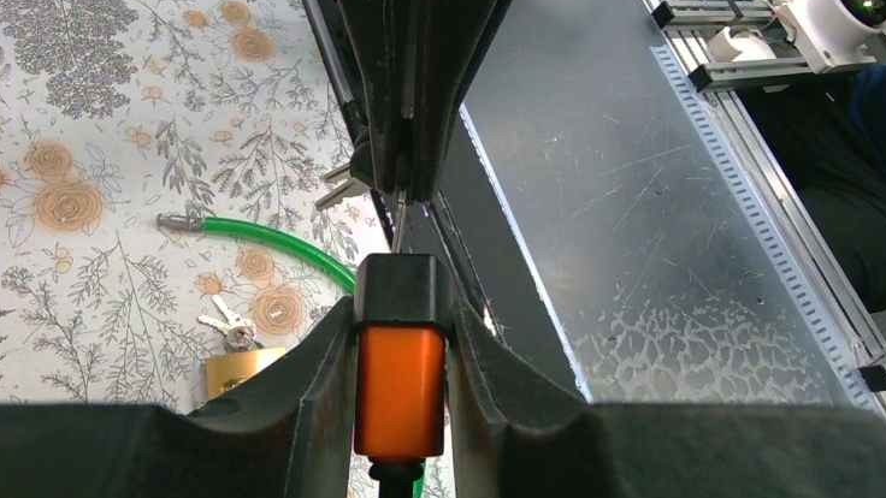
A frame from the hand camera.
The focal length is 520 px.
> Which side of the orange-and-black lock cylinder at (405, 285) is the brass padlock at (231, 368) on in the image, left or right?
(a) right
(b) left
(b) left
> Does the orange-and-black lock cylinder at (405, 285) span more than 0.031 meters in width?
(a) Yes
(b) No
(b) No
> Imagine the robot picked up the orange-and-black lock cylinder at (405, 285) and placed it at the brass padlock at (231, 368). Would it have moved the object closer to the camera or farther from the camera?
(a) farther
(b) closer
(a) farther
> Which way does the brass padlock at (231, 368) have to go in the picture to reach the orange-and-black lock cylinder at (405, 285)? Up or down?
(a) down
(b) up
(b) up
